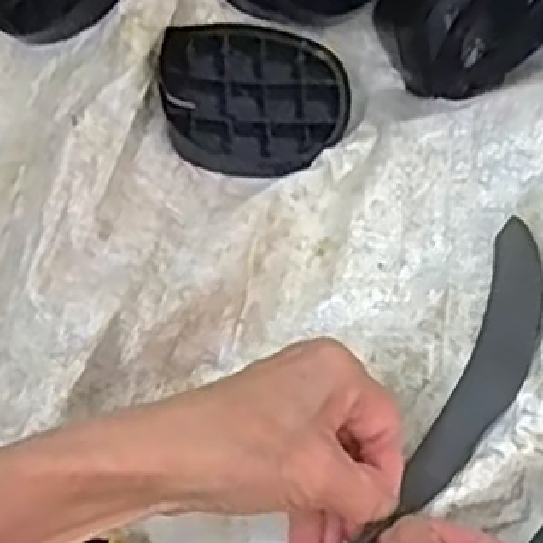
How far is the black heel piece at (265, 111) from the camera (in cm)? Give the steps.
Edge pixels: (158, 100), (352, 100)
Real size ≈ 10.9 cm
Apparent size = 352 - 158 = 194 px
Focal length ≈ 960 px
Depth = focal length · real size / apparent size = 960 · 10.9 / 194 = 53.9 cm
